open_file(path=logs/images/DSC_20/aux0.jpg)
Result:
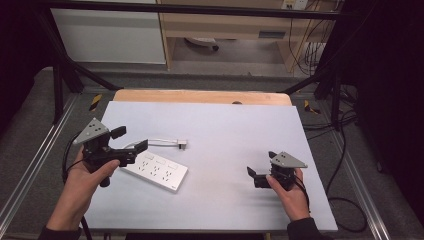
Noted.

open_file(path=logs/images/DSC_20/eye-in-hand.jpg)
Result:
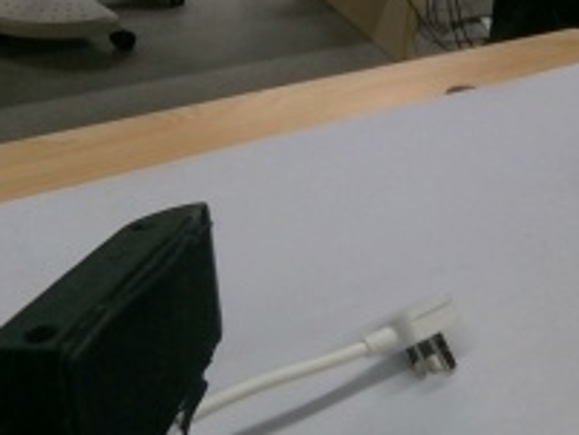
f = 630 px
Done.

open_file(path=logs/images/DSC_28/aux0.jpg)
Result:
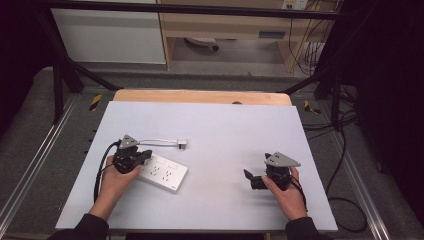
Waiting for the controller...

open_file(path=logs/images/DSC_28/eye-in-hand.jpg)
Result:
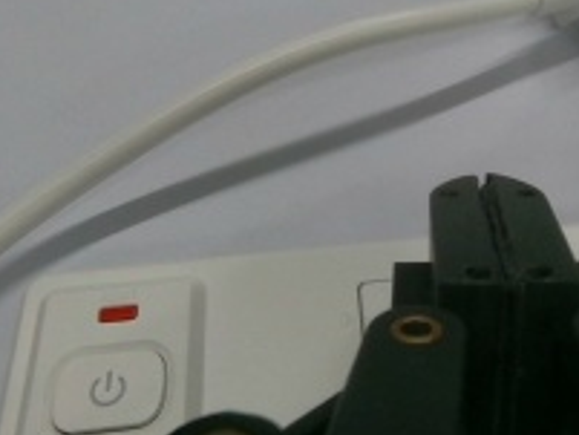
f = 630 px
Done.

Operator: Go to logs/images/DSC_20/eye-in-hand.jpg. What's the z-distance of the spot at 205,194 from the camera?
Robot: 43.6 cm
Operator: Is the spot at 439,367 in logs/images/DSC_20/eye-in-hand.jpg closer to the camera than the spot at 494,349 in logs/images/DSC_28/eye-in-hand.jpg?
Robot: no
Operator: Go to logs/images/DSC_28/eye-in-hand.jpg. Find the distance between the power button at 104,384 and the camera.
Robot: 11.5 cm
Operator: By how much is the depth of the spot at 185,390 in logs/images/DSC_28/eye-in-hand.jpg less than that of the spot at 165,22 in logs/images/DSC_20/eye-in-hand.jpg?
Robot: 188.8 cm
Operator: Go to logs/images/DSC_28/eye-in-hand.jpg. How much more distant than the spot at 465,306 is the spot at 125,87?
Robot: 11.1 cm
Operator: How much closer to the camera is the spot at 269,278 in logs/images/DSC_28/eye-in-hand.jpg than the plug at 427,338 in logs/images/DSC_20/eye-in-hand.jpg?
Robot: 19.3 cm
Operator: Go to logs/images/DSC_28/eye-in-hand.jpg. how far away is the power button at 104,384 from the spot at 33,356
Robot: 1.5 cm
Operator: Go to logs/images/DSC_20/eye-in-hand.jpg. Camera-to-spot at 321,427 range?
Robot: 30.5 cm
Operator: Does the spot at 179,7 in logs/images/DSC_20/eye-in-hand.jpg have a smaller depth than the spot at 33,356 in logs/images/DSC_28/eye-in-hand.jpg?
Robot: no
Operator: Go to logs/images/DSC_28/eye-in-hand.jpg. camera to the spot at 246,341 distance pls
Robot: 11.8 cm
